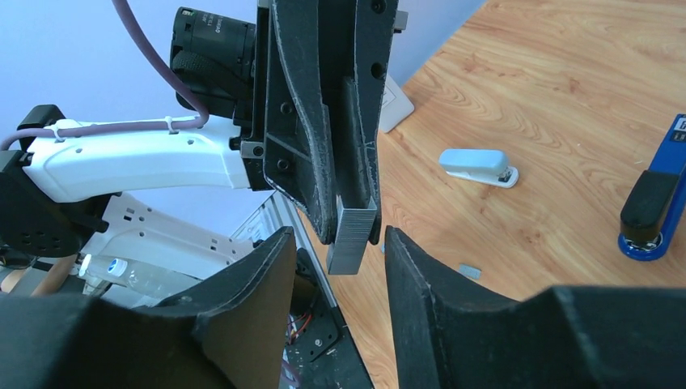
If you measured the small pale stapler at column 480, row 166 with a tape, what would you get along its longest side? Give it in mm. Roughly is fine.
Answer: approx. 104 millimeters
